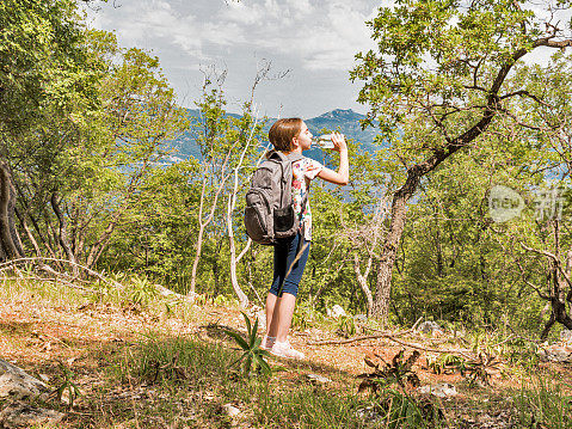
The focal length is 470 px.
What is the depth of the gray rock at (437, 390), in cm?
385.5
